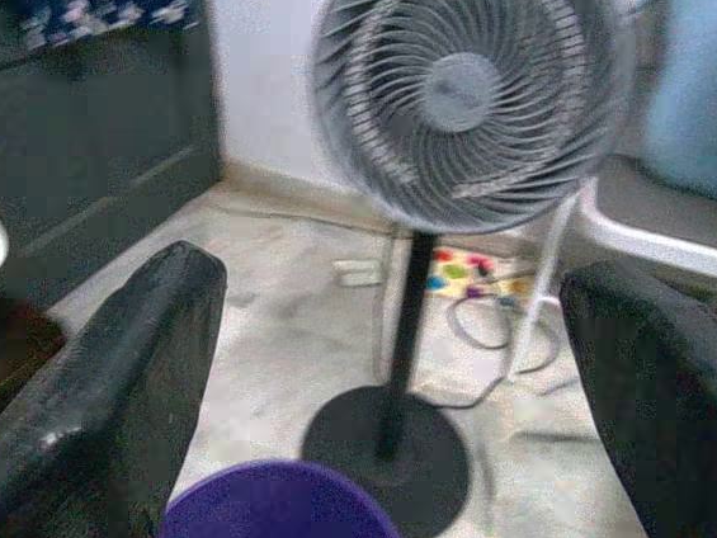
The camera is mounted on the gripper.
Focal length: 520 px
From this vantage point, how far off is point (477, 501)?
0.839 m.
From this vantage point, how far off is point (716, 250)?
0.768 m.
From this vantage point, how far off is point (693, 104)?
0.884 m.
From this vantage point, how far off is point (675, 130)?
0.909 m.
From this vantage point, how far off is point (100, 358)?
0.061 m.
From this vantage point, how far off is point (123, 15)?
1.006 m.
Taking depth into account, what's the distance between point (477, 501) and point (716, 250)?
0.528 m.
